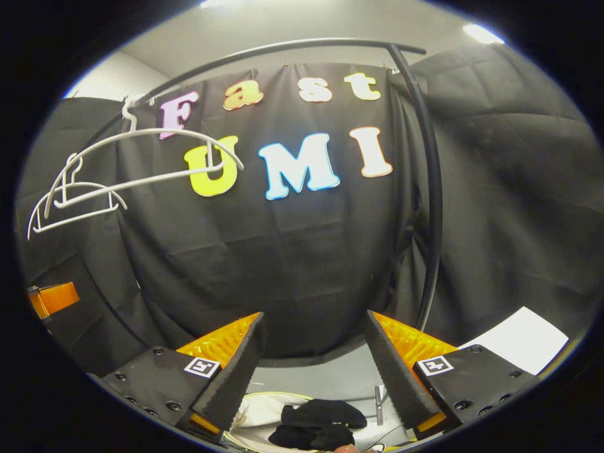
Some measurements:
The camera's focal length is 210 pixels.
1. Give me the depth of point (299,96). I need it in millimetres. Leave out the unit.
846
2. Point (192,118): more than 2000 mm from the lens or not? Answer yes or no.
no
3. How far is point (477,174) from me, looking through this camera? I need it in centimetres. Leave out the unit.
50.8
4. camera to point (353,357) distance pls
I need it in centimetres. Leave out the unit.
87.2
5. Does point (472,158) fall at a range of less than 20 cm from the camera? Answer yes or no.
no
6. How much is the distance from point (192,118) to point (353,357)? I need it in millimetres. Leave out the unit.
1742
